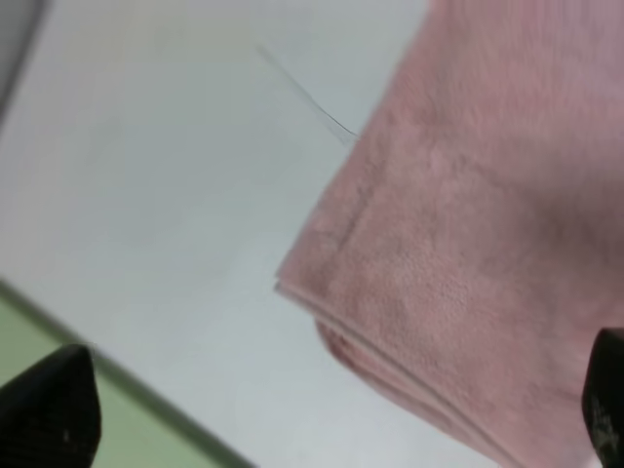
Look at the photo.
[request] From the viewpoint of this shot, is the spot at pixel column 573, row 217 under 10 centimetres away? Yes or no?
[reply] No.
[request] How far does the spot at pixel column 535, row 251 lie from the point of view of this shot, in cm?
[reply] From the viewpoint of this photo, the spot at pixel column 535, row 251 is 28.9 centimetres away.
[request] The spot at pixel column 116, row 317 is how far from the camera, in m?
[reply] Relative to the camera, the spot at pixel column 116, row 317 sits at a depth of 0.398 metres.
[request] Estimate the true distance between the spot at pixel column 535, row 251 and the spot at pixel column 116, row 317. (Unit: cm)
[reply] The real-world distance between the spot at pixel column 535, row 251 and the spot at pixel column 116, row 317 is approximately 26.7 centimetres.
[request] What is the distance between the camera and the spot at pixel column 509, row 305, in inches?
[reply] The range from the camera to the spot at pixel column 509, row 305 is 11.4 inches.
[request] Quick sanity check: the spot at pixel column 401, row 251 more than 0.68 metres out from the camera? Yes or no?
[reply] No.
